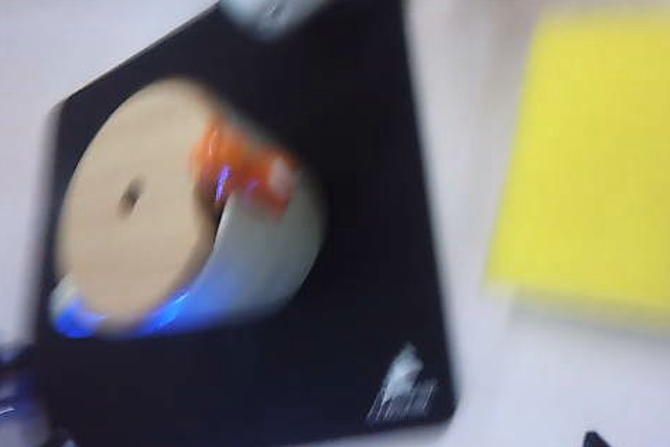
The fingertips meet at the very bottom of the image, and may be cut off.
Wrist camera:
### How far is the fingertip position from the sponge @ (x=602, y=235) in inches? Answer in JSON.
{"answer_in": 5.6}

